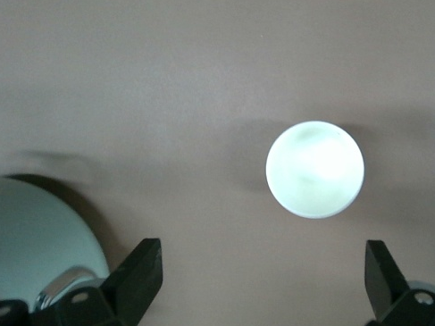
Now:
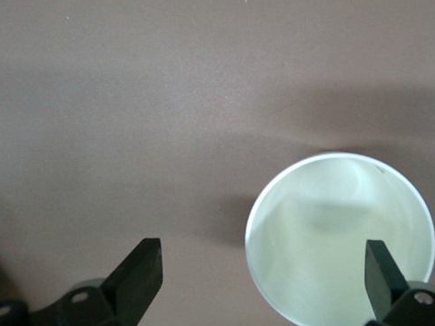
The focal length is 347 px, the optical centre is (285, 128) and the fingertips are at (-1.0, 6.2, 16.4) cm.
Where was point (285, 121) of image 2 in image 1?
[285, 111]
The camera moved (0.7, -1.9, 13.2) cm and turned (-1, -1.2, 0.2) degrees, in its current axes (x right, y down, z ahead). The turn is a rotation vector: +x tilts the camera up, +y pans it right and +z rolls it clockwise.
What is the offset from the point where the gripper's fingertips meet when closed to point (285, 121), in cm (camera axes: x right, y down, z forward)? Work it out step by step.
In image 1: (285, 111)
Lens distortion: small
Corrected for the turn = (285, 111) rotated by (1, 1.2, -0.2) degrees = (292, 105)
Disparity in y = 105 - 121 = -16 px
Pixels from centre = 105 - 128 = -23 px
Depth = (focal length * move down - pixels from centre * move ahead) / disparity = (347 * (-1.9) - (-23) * 13.2) / (-16) = (-659.3 - (-303.6)) / (-16) = -355.7 / (-16) = 22.2 cm
Right of the camera = (x - centre x) * depth / focal length = (285 - 285) * 22.2 / 347 = 0.0 cm
Down from the camera = (y - centre y) * depth / focal length = (121 - 128) * 22.2 / 347 = -0.4 cm
Offset = (right, down, depth) - fingertips = (0.0, -0.4, 22.2) - (-1.0, 6.2, 16.4) = (1.0, -6.6, 5.8) cm
Would closing now pinch that exact spot? no
